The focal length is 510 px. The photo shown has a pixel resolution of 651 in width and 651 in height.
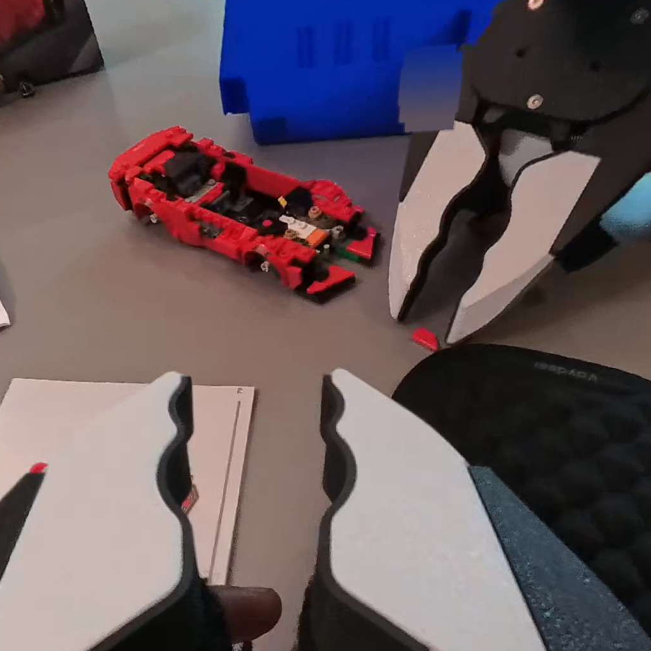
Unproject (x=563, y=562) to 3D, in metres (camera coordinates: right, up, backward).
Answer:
(0.034, -0.036, -0.075)

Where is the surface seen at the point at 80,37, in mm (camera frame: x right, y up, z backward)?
(-226, 248, -486)

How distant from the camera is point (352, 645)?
0.215 feet

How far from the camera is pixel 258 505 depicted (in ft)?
0.66

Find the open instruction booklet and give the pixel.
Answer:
(229, 462)

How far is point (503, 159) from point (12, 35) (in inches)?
17.04

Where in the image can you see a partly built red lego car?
(242, 210)

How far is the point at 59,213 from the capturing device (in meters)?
0.35

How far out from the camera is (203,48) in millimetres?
536

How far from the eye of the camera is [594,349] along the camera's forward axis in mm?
264

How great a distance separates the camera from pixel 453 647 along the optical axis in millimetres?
60

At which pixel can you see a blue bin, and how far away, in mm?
(375, 18), 345 mm

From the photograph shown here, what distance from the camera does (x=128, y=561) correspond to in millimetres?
67

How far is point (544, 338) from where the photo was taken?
0.883ft

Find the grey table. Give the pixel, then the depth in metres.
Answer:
(70, 323), 0.276 metres
